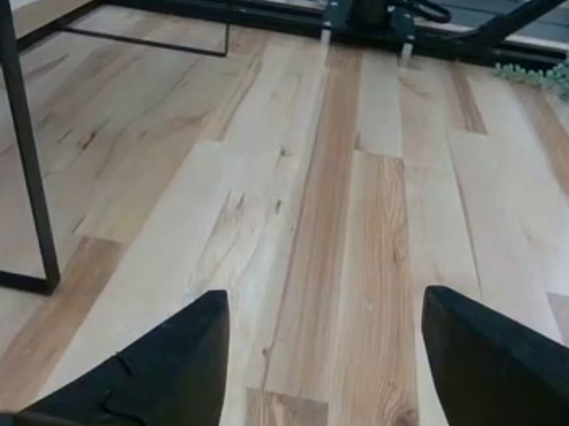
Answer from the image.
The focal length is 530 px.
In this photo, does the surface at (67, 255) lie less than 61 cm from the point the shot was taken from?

Yes.

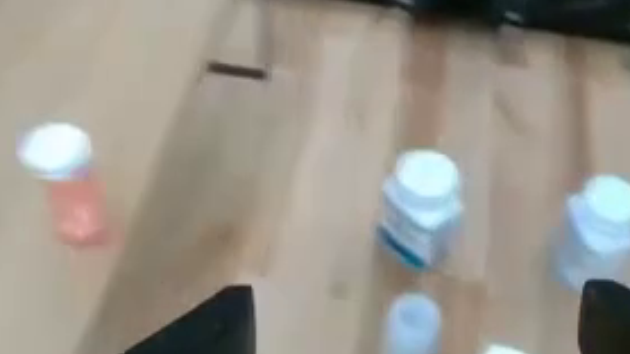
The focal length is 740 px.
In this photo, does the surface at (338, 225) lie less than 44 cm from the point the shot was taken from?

No.

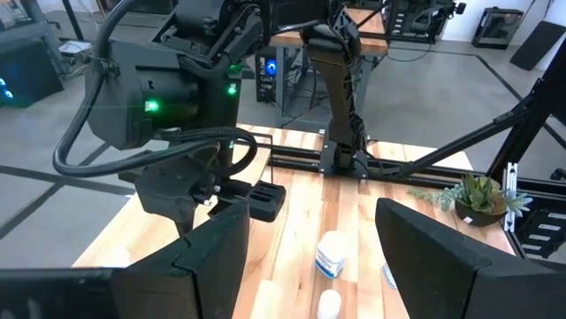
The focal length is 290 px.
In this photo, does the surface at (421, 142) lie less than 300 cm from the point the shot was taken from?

Yes.

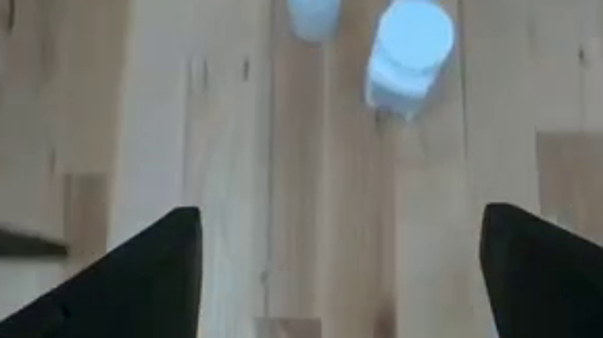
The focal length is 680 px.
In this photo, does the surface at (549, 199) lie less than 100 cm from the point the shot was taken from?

Yes.

